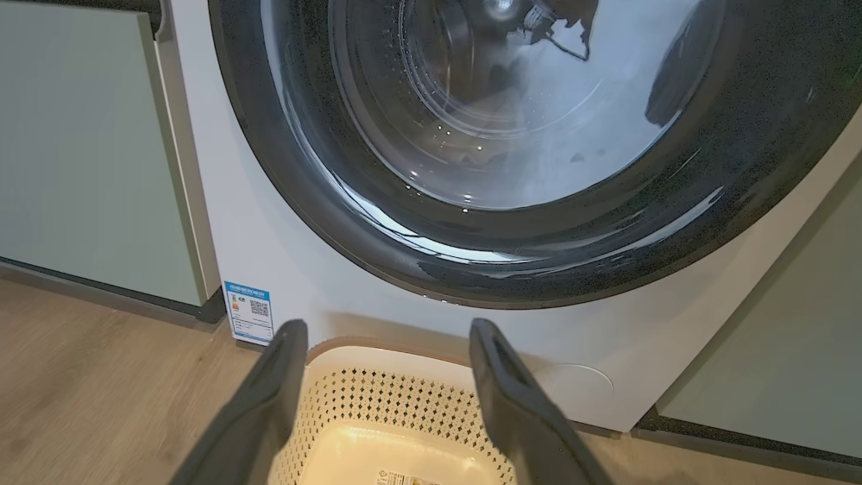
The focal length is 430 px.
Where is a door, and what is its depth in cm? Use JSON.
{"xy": [530, 261], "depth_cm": 40.3}
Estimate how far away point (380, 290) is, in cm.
51.9
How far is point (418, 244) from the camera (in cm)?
42.8
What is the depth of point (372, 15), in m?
0.354
